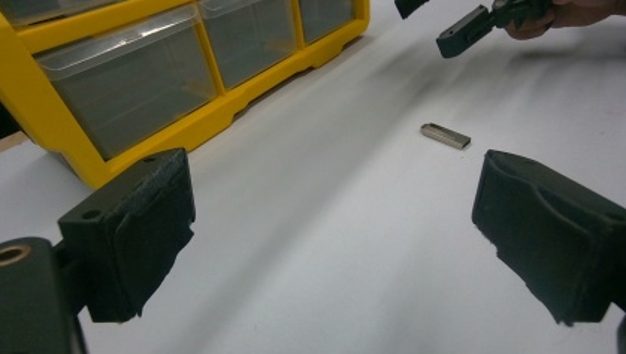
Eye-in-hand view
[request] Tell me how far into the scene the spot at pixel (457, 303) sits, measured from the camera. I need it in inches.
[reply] 6.0 in
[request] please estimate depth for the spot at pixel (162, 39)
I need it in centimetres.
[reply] 24.0 cm
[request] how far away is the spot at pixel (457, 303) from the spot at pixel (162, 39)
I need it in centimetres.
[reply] 25.9 cm
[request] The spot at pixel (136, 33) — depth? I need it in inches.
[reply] 8.6 in
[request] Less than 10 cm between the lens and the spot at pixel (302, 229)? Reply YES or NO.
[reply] NO
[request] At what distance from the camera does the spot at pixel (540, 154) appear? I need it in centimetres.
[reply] 22.5 cm
